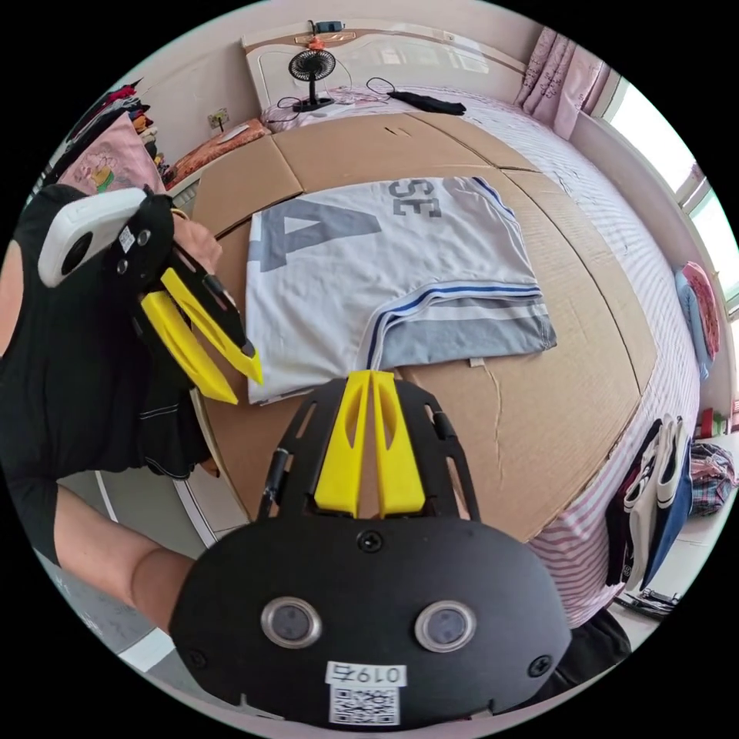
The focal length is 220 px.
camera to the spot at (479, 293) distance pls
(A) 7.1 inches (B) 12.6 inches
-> B
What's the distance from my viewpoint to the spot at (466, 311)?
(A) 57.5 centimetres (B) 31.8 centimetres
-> B
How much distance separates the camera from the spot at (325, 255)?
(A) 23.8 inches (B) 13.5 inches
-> B
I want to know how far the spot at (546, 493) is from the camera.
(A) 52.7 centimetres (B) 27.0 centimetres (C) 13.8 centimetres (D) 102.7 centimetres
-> B
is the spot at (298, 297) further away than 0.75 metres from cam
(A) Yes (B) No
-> B
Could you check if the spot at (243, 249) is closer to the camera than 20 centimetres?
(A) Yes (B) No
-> B
